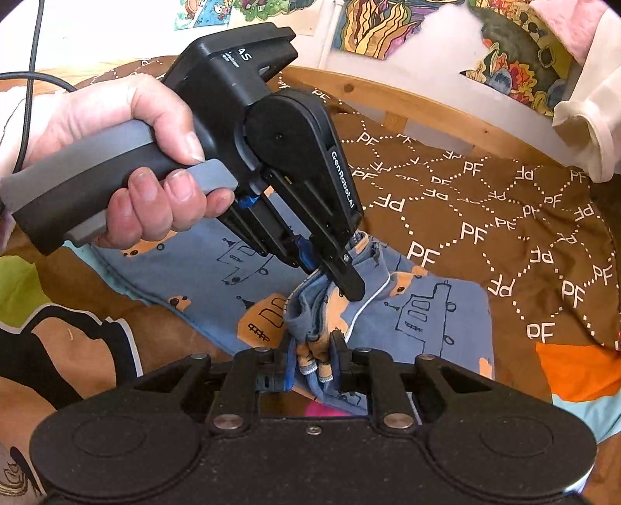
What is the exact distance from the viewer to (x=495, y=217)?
321 mm

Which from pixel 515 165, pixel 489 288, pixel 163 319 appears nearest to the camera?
pixel 163 319

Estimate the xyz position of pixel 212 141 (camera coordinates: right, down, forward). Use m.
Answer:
(-0.055, -0.068, 0.140)

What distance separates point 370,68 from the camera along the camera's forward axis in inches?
20.51

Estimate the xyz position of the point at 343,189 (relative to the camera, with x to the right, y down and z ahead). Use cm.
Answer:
(1.5, -4.1, 14.8)

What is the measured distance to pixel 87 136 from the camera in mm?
90

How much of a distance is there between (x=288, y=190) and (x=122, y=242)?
0.297 ft

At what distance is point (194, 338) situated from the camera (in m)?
0.173

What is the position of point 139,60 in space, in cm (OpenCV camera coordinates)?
(-31.9, -37.7, 35.3)

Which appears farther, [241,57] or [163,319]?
[163,319]

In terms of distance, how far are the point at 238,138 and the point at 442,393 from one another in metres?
0.143

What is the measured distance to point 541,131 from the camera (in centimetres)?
43.2

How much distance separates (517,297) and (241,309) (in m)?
0.269

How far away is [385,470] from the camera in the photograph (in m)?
0.042

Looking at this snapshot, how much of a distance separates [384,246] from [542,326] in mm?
185

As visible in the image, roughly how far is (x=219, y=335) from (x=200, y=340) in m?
0.014

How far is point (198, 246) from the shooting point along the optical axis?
247 millimetres

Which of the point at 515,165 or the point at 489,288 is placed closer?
the point at 489,288

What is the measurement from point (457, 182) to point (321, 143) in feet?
1.231

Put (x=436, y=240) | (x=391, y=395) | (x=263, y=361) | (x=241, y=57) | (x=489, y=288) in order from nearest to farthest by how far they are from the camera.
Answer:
(x=391, y=395)
(x=263, y=361)
(x=241, y=57)
(x=489, y=288)
(x=436, y=240)

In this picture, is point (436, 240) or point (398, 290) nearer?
point (398, 290)

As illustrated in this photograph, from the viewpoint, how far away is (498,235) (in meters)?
0.290

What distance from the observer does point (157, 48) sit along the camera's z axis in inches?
25.66
